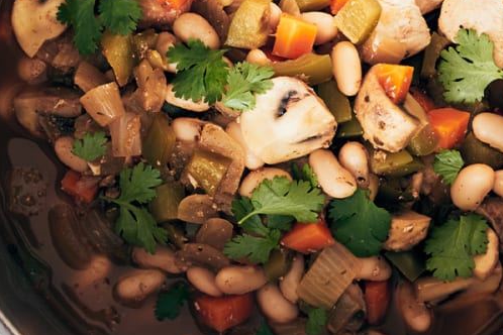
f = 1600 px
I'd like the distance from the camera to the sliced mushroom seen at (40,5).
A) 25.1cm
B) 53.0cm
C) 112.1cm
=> B
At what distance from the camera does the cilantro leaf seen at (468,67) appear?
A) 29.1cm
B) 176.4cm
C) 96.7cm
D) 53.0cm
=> D
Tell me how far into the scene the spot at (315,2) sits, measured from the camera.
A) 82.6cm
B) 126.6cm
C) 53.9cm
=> C
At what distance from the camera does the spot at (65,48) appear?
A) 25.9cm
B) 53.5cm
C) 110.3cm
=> B
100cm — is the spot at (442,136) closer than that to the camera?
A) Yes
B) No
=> A
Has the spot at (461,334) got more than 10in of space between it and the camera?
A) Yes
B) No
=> A
